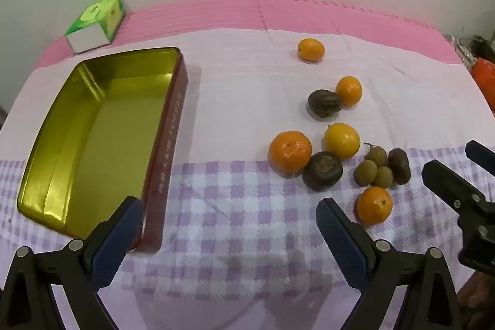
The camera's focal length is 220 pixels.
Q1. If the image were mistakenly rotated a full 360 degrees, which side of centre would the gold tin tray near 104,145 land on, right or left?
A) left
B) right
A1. A

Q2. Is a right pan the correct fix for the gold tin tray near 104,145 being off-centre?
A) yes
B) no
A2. B

